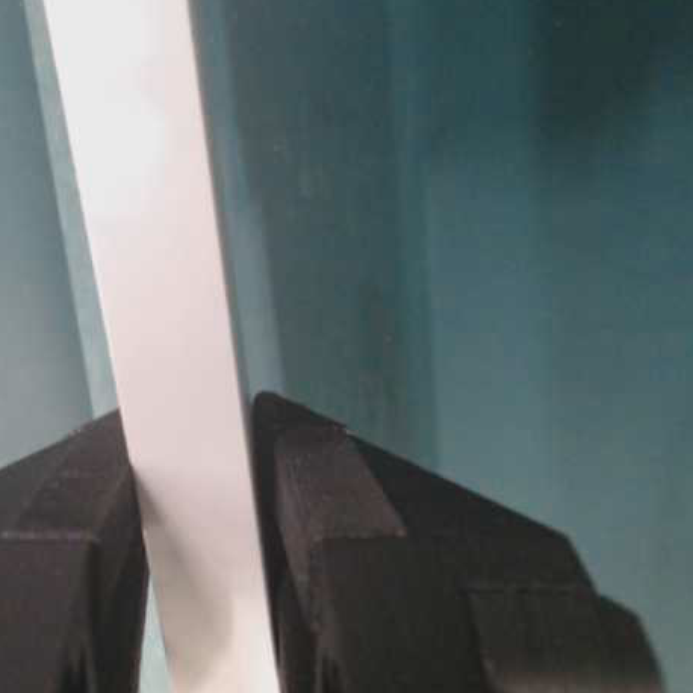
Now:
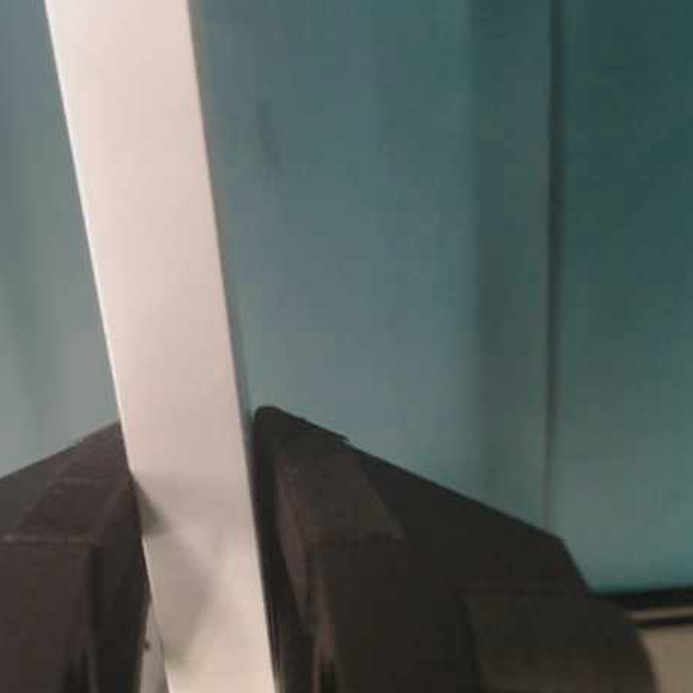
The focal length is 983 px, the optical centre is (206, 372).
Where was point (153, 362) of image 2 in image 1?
moved
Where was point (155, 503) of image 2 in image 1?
moved
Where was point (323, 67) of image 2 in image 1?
[510, 220]
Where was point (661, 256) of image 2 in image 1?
out of view
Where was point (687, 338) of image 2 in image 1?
out of view
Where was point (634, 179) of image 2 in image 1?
out of view
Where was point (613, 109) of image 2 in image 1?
out of view
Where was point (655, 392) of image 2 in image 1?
out of view
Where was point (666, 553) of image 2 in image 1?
out of view
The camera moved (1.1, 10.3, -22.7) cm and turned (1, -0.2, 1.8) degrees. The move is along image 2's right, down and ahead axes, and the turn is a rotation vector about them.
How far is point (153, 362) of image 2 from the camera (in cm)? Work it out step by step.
In image 1: it moved, so can't triangulate
Depth ~ 11.3 cm
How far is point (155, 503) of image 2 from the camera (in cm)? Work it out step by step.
In image 1: it moved, so can't triangulate
Depth ~ 11.9 cm
